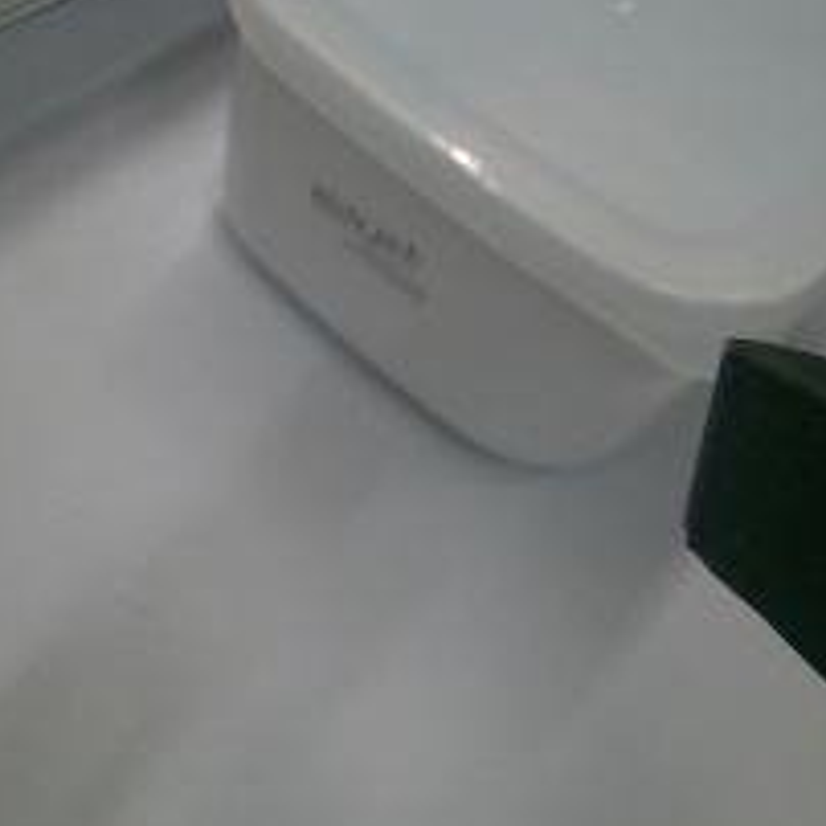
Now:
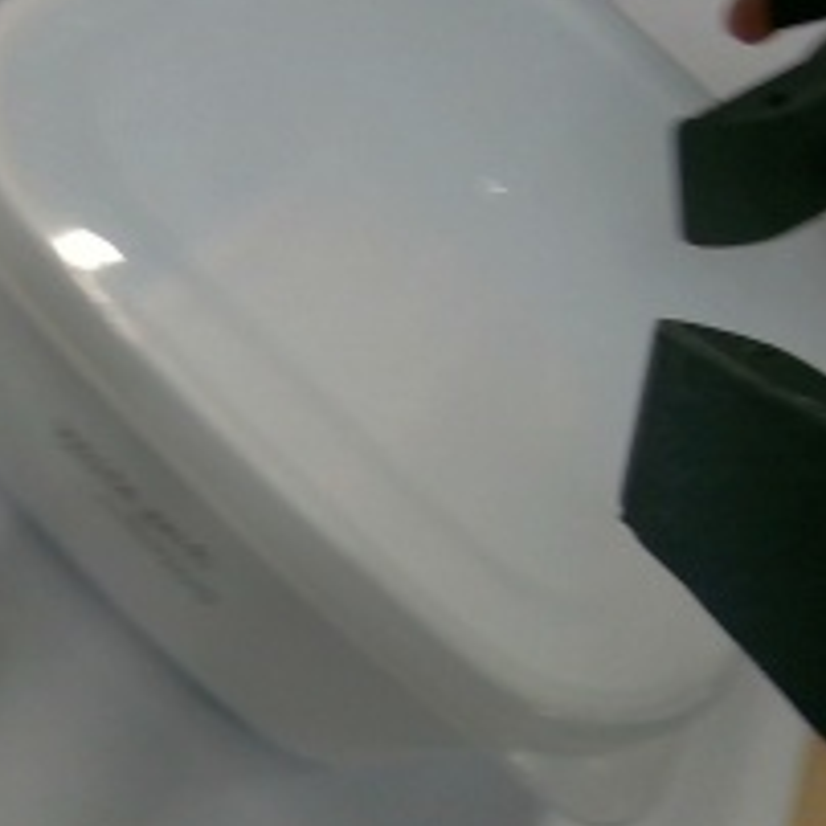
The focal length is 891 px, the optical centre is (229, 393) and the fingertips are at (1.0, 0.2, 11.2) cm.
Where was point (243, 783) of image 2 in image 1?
[465, 493]
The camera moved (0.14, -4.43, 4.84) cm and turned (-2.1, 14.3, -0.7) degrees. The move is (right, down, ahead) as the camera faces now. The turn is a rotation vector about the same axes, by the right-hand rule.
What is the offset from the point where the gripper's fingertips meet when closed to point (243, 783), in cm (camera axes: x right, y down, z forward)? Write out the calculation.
Match in image 1: (465, 493)
Lens distortion: small
Without the rotation = (465, 493) rotated by (2.1, -14.3, 0.7) degrees = (236, 459)
Shift in y = 459 - 783 = -324 px
Pixels from centre = 459 - 393 = 66 px
Depth = (focal length · move down - pixels from centre · move ahead) / shift = (891 · (-4.43) - 66 · 4.84) / (-324) = (-3947.13 - 319.44) / (-324) = -4266.57 / (-324) = 13.2 cm
Right of the camera = (x - centre x) · depth / focal length = (243 - 229) · 13.2 / 891 = 0.2 cm
Down from the camera = (y - centre y) · depth / focal length = (783 - 393) · 13.2 / 891 = 5.8 cm
From the fingertips = (right, down, depth) - fingertips = (0.2, 5.8, 13.2) - (1.0, 0.2, 11.2) = (-0.8, 5.6, 2.0) cm
Would the fingertips close on that exact spot? no
